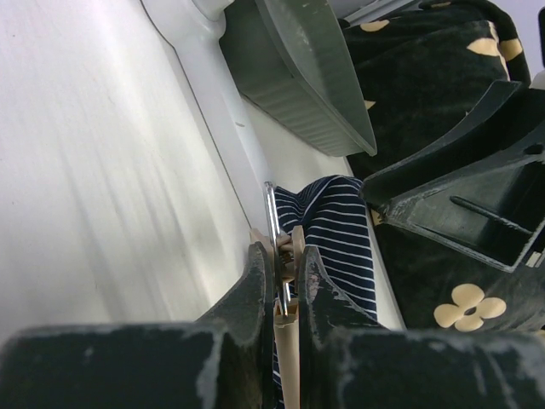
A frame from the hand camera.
How long would a straight line from the spot at pixel column 44, row 207 to the spot at pixel column 324, row 134 be? I need it in centimetres.
31 centimetres

How much distance separates the camera from the spot at pixel column 402, row 210? I need it in centimetres.
18 centimetres

what depth is the spot at pixel column 324, row 134 at
I need it in centimetres.
40 centimetres

The spot at pixel column 98, row 262 from the spot at pixel column 220, row 262, distance? I need it in centimetres.
8 centimetres

I want to know how far the spot at pixel column 445, row 77 is from the camera. I need it in centimetres.
55 centimetres

how far away is the spot at pixel column 470, row 146 from the camera in this shot
I need it in centimetres.
21 centimetres

Please verify whether the lens is less than 8 centimetres from the spot at pixel column 98, row 262. (Y/N)
N

